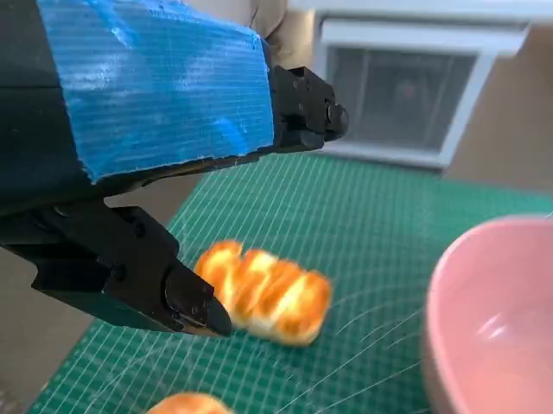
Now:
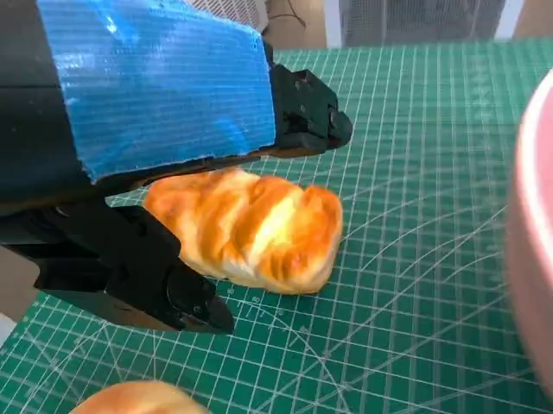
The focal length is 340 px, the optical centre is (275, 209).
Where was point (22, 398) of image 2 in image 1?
[86, 400]
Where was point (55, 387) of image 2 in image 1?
[113, 396]
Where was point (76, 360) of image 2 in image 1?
[128, 376]
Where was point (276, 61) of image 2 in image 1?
[283, 160]
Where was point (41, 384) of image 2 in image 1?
[101, 392]
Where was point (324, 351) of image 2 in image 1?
[308, 386]
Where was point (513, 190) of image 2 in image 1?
[423, 310]
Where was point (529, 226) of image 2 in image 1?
[426, 330]
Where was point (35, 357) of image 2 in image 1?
[94, 371]
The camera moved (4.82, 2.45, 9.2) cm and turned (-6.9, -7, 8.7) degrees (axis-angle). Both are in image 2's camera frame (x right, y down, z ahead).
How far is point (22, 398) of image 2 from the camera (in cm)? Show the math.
In image 1: (86, 400)
Lens distortion: small
Without the rotation = (86, 400) rotated by (6.9, 7, -8.7) degrees = (170, 362)
Disparity in x = 170 - 22 = 148 px
Pixels from centre = 170 - 275 = -105 px
Depth = (focal length * move right - pixels from centre * move ahead) / disparity = (340 * 4.82 - (-105) * 9.2) / 148 = (1638.8 - (-966)) / 148 = 2604.8 / 148 = 17.6 cm
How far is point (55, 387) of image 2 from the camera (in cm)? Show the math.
In image 1: (113, 396)
Lens distortion: small
Without the rotation = (113, 396) rotated by (6.9, 7, -8.7) degrees = (193, 356)
Disparity in x = 193 - 55 = 138 px
Pixels from centre = 193 - 275 = -82 px
Depth = (focal length * move right - pixels from centre * move ahead) / disparity = (340 * 4.82 - (-82) * 9.2) / 138 = (1638.8 - (-754.4)) / 138 = 2393.2 / 138 = 17.3 cm
